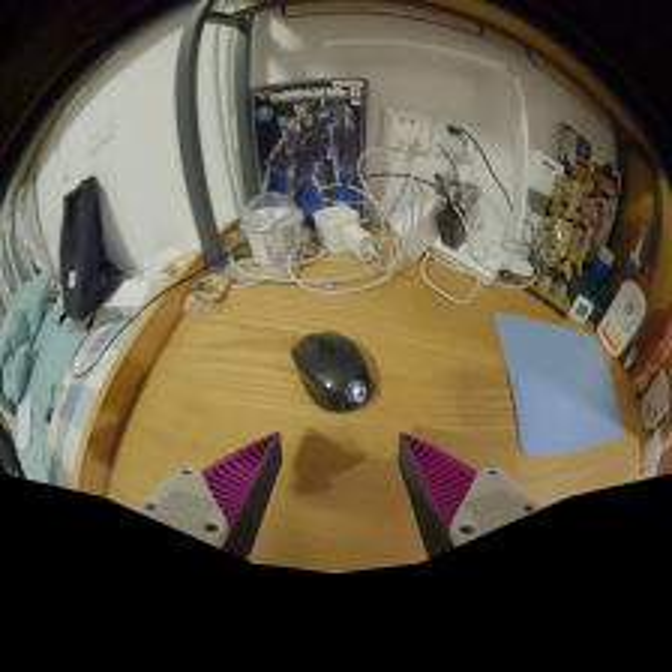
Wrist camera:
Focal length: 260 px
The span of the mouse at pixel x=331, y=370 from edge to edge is 5.9 centimeters.
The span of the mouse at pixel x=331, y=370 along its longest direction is 8.4 centimeters.
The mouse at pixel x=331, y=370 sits 23.7 centimeters from the camera.
